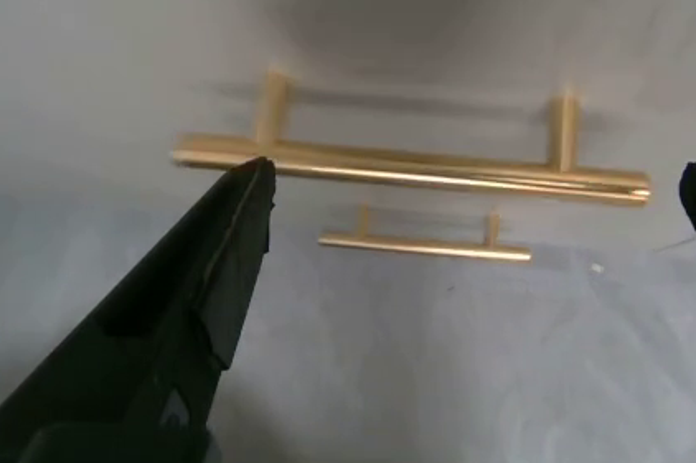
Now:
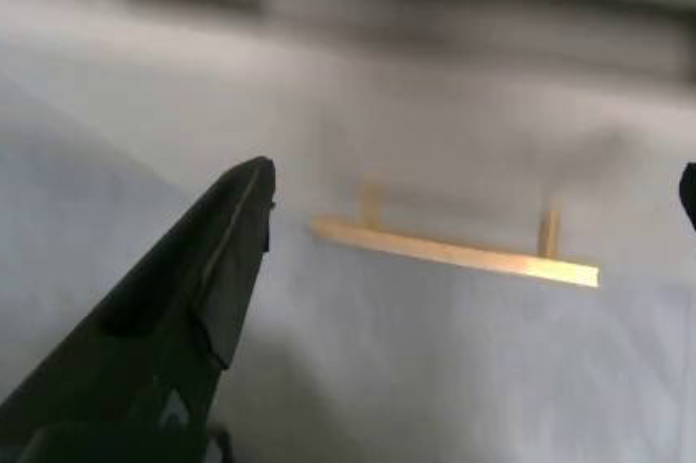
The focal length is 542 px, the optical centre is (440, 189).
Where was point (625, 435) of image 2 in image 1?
[641, 448]
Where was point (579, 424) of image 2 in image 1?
[586, 440]
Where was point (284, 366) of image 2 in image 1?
[229, 405]
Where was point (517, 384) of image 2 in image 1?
[509, 400]
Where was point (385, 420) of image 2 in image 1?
[356, 458]
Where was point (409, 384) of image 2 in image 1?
[382, 412]
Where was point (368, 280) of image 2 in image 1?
[322, 293]
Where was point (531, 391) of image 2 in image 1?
[527, 406]
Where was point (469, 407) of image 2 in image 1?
[455, 433]
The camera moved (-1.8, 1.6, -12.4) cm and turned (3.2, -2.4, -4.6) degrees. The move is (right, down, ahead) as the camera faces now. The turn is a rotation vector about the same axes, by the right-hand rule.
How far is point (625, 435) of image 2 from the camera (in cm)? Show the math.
In image 1: (641, 448)
Lens distortion: small
With the camera's turn undone = (641, 448) rotated by (-3.2, 2.4, 4.6) degrees = (650, 508)
Shift in y = 508 − 435 = 73 px
Pixels from centre = 508 − 189 = 319 px
Depth = (focal length × move down − pixels from centre × move ahead) / shift = (542 × 1.6 − 319 × (-12.4)) / 73 = (867.2 − (-3955.6)) / 73 = 4822.8 / 73 = 66.1 cm
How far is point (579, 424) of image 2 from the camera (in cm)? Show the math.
In image 1: (586, 440)
Lens distortion: small
With the camera's turn undone = (586, 440) rotated by (-3.2, 2.4, 4.6) degrees = (592, 493)
Shift in y = 493 − 424 = 69 px
Pixels from centre = 493 − 189 = 304 px
Depth = (focal length × move down − pixels from centre × move ahead) / shift = (542 × 1.6 − 304 × (-12.4)) / 69 = (867.2 − (-3769.6)) / 69 = 4636.8 / 69 = 67.2 cm
